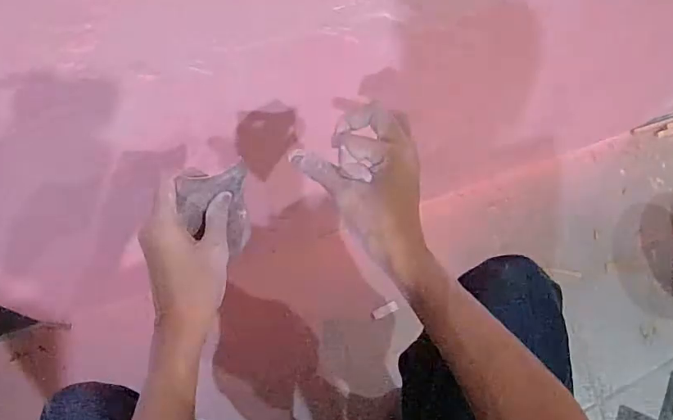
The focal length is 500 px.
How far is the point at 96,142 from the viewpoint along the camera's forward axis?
633mm

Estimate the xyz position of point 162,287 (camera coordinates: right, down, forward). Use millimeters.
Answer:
(-148, 66, 409)

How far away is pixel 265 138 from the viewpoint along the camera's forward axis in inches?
29.97

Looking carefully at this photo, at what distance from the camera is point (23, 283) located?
0.88m

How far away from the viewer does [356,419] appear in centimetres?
104.2

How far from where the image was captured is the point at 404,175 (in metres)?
0.43

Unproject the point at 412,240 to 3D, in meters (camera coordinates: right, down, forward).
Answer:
(0.066, 0.025, 0.426)

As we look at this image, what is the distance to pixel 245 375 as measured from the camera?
1.07 metres

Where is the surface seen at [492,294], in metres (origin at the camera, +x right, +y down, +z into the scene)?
(0.165, 0.084, 0.501)

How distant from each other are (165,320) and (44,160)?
368 millimetres

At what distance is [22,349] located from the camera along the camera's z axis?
1.06 m

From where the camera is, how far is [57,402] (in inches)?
17.51

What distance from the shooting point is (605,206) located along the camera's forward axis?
1255mm
